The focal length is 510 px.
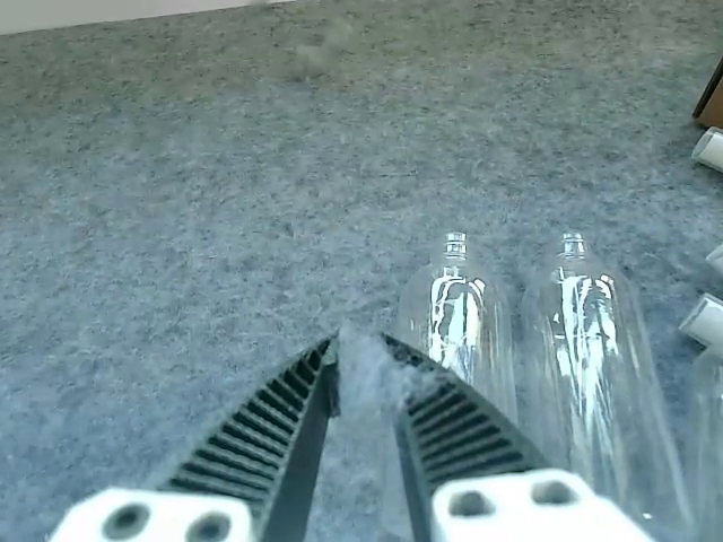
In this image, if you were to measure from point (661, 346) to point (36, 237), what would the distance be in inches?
11.70

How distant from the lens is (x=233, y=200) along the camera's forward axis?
27.1 centimetres

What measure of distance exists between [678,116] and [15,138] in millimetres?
393

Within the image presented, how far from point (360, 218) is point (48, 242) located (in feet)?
0.53

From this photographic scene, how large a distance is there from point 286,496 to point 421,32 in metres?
0.34

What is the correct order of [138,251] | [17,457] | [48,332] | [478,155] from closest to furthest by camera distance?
[17,457], [48,332], [138,251], [478,155]

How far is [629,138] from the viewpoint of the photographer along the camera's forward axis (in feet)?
0.91

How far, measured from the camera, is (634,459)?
6.93 inches

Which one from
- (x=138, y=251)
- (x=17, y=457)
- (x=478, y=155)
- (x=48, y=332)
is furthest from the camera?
(x=478, y=155)

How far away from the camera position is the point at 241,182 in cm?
27.9

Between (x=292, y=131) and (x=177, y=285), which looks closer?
(x=177, y=285)

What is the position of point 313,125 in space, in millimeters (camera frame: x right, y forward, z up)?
(-28, 304, 86)

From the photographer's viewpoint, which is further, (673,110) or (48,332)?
(673,110)

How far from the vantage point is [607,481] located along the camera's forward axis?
0.566ft

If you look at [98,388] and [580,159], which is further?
[580,159]

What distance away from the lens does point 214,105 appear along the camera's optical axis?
0.32 meters

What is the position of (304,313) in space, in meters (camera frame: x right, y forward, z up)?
(-0.025, 0.225, -0.019)

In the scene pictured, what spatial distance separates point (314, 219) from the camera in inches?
10.16

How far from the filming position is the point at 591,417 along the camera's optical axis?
185mm

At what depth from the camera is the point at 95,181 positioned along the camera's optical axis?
0.29 meters

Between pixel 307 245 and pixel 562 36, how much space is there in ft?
0.77

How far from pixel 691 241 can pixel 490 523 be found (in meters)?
0.21

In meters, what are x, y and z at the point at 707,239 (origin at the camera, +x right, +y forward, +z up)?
(0.158, 0.233, 0.014)
